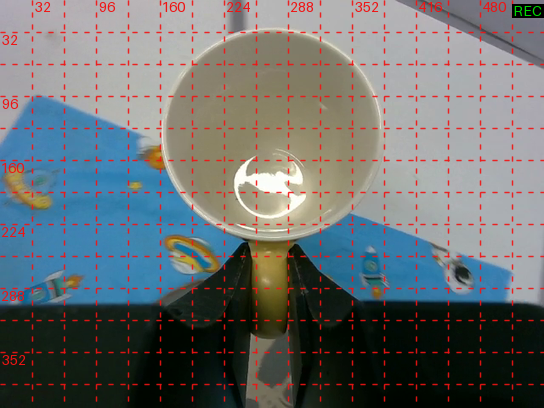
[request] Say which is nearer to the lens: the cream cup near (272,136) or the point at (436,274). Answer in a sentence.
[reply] Measured from the camera, the closer of the cream cup near (272,136) and the point at (436,274) is the cream cup near (272,136).
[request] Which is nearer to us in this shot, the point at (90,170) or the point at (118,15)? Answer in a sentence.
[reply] In this photo, of the point at (90,170) and the point at (118,15), the one closer to the camera is the point at (90,170).
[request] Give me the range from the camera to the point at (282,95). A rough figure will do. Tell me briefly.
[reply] The point at (282,95) is at a depth of 14 cm.
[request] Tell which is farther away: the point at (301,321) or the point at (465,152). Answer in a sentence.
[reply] Of the two, the point at (301,321) and the point at (465,152), the farther is the point at (465,152).
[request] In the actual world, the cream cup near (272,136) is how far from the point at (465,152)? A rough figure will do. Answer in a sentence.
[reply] The distance separating the cream cup near (272,136) and the point at (465,152) is roughly 35 cm.
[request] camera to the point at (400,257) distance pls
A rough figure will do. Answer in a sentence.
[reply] The camera's distance to the point at (400,257) comes out to 36 cm.
